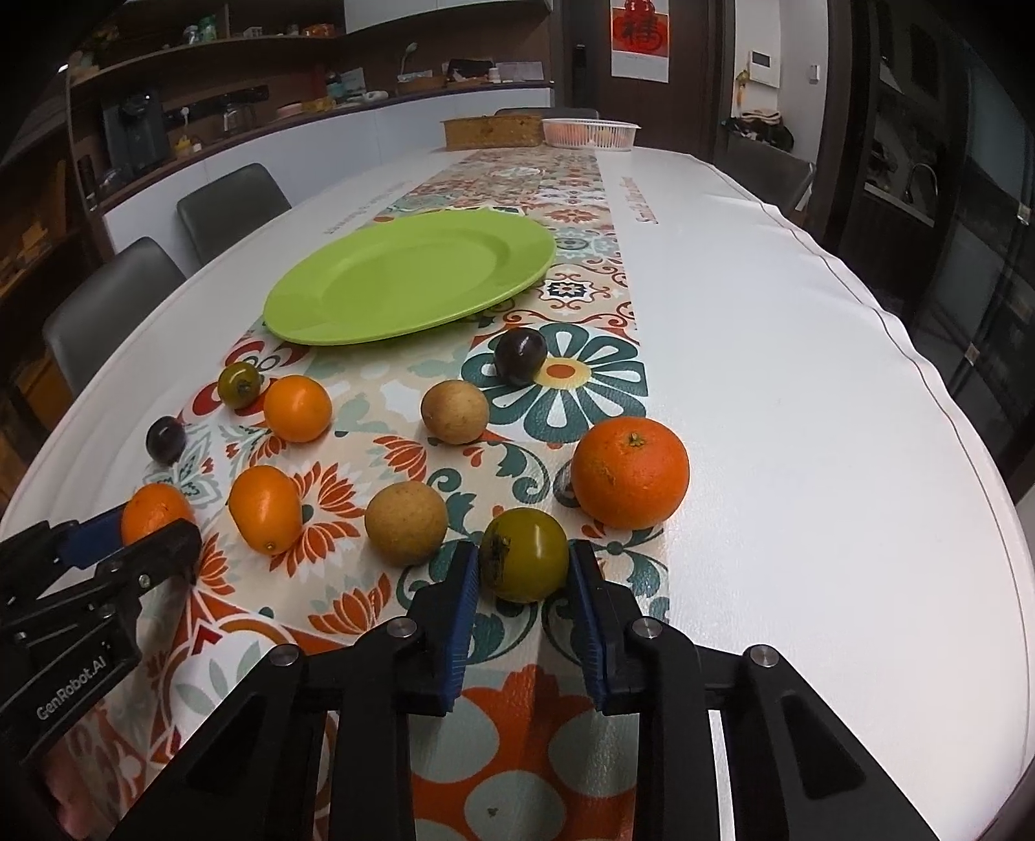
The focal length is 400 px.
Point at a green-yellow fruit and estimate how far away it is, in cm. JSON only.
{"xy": [524, 554], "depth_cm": 11.0}
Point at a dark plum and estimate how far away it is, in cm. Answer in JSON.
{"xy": [519, 356], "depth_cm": 18.0}
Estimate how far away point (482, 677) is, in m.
0.107
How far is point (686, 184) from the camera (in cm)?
53.9
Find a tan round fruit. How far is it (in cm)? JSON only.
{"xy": [406, 521], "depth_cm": 12.1}
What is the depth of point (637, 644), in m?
0.074
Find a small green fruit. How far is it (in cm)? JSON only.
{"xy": [240, 385], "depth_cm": 18.0}
